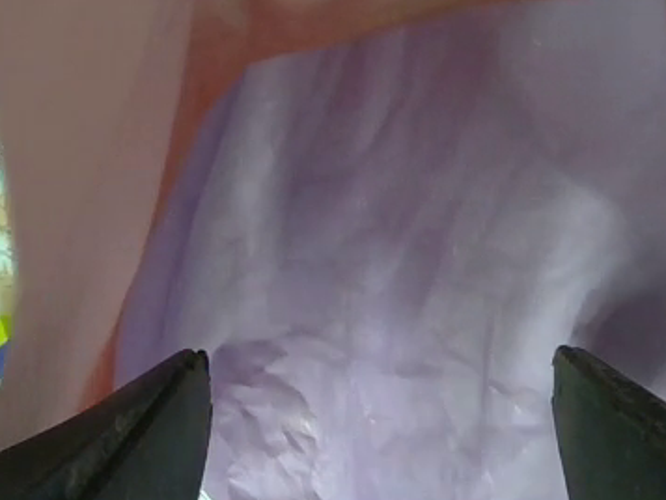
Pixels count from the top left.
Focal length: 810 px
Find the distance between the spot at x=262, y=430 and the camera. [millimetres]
208
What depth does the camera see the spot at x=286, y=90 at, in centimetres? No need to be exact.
18
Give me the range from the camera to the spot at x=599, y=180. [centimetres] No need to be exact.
15
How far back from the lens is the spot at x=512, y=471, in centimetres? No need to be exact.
18
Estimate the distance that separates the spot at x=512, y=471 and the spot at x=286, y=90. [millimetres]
98
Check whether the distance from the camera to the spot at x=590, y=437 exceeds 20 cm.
no
